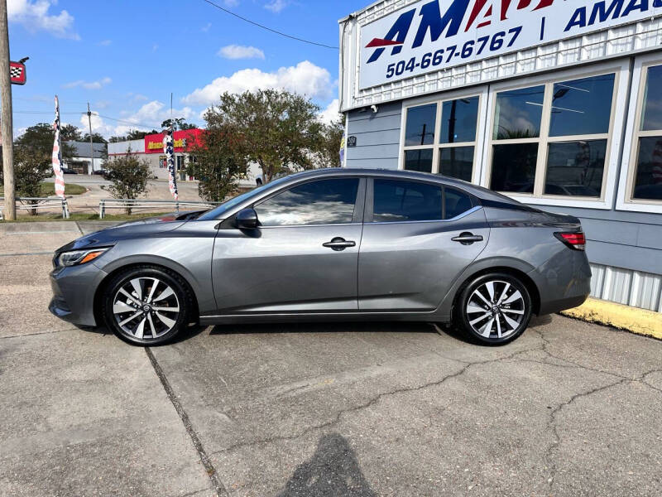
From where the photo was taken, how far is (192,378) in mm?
3391

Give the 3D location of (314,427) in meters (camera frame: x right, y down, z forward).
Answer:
(-0.10, 1.07, 2.78)

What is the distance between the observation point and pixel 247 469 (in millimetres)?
2383

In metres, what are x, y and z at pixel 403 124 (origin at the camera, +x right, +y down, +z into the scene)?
(1.33, -2.27, 8.52)

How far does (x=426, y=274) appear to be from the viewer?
3969mm

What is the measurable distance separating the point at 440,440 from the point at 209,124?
38.1 m

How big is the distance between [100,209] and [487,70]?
12560mm

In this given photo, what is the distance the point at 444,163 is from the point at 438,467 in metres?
6.16

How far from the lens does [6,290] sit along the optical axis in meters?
5.67

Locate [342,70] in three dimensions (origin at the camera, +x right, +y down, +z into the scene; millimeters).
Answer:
(260, -3839, 10031)

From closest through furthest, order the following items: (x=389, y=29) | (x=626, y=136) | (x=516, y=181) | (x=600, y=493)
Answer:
(x=600, y=493), (x=626, y=136), (x=516, y=181), (x=389, y=29)

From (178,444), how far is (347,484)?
0.98 m

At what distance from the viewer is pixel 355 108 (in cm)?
970

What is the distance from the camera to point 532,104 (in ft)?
21.0

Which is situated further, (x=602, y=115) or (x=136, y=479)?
(x=602, y=115)

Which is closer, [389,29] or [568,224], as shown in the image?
[568,224]

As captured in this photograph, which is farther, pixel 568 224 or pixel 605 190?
pixel 605 190

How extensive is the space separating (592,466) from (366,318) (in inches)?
77.8

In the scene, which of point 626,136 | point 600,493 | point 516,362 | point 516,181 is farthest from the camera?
point 516,181

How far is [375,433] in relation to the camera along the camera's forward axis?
107 inches

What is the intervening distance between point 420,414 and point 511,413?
1.96 feet

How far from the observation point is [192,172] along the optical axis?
64.5ft

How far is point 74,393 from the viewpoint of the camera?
10.3 ft
